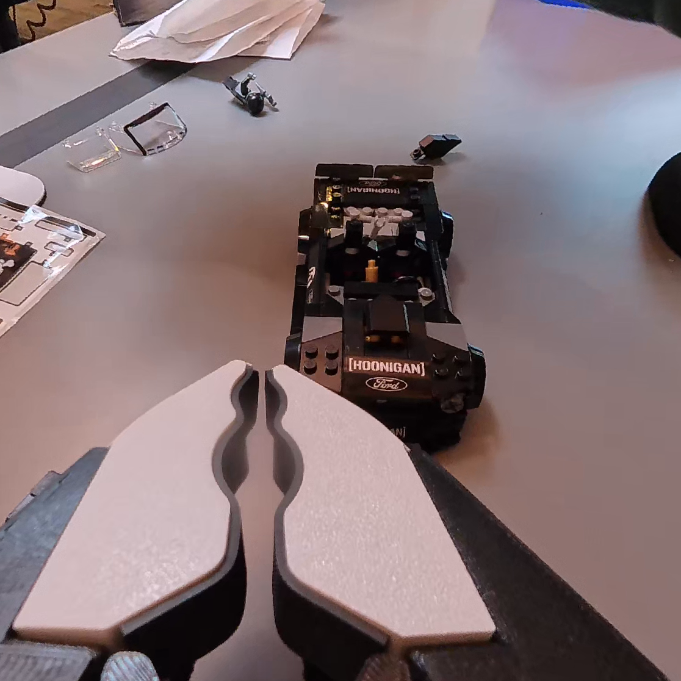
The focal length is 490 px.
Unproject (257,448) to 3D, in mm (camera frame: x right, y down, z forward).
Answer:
(-35, 45, 190)

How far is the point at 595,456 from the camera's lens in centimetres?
20.5

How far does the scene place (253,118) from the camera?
40.5cm

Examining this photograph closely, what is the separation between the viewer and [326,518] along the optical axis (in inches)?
3.03

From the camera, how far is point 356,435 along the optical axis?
0.325ft

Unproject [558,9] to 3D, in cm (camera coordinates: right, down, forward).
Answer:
(22.0, -34.1, 62.6)

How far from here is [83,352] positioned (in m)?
0.218

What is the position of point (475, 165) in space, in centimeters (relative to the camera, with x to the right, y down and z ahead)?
(8.4, -11.0, 36.8)

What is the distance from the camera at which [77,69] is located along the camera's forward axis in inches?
18.13

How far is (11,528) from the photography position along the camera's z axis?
66 millimetres

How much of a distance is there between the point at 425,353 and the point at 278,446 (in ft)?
0.360

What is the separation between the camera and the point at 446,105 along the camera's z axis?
436 mm

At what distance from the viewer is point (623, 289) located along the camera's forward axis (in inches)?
11.12
